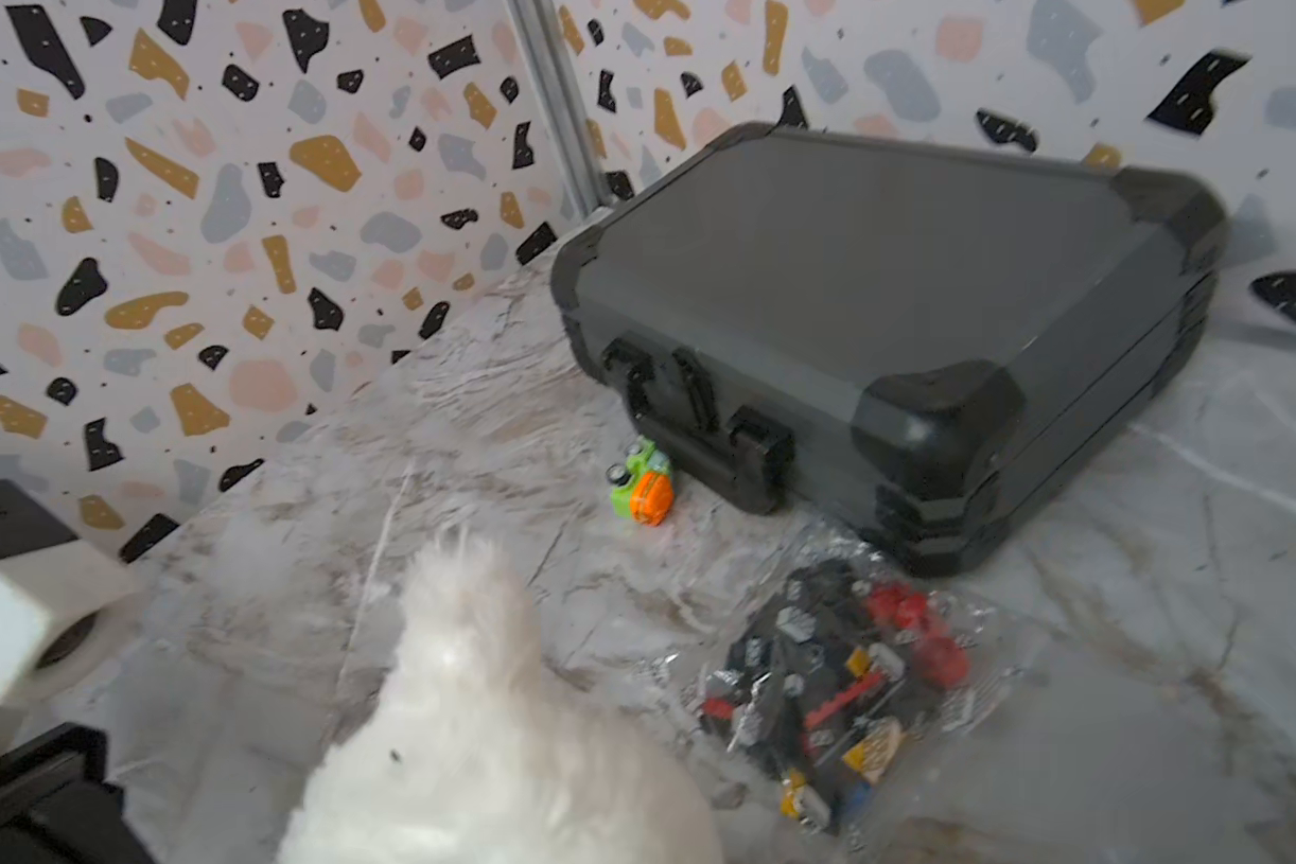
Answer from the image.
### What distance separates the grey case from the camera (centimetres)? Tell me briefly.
Maybe 33.9 centimeters.

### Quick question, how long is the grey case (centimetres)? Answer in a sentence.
It's about 35.0 centimeters long.

